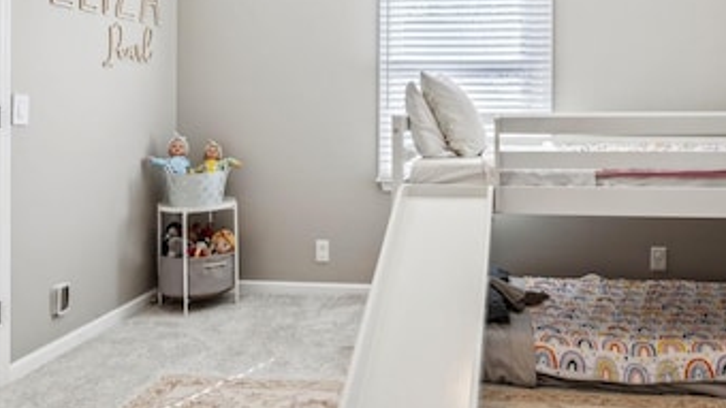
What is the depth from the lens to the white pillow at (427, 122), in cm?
299.8
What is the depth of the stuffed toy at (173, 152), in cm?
385.4
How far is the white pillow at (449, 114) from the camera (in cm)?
303.1
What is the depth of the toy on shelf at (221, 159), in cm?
396.3
